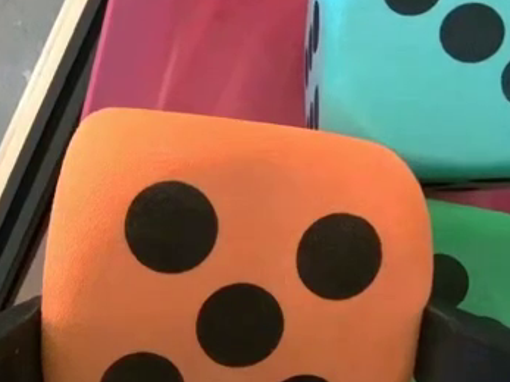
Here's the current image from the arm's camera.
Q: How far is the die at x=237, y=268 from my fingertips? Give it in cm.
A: approx. 1.9 cm
